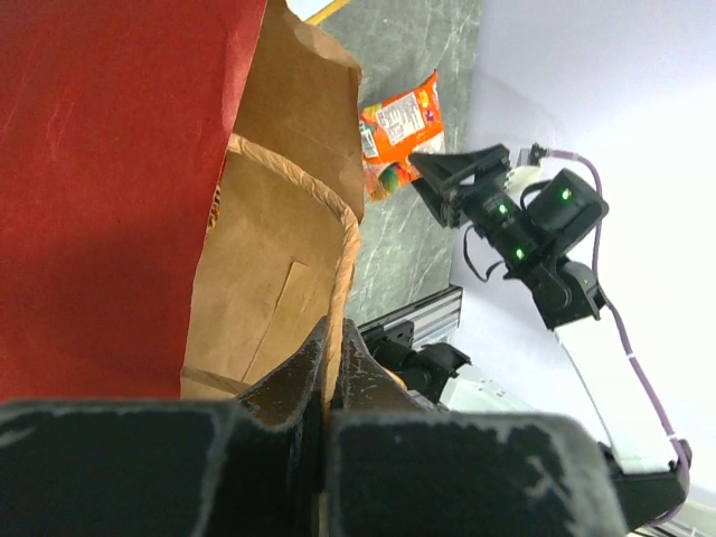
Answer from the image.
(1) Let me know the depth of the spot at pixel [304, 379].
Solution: That's 9.1 cm.
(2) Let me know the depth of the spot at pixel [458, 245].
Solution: That's 89.7 cm.
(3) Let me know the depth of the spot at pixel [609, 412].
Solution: That's 48.9 cm.
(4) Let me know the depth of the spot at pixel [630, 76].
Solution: That's 66.8 cm.
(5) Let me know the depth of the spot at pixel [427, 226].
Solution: That's 77.5 cm.
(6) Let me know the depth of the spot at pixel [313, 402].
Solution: That's 8.0 cm.
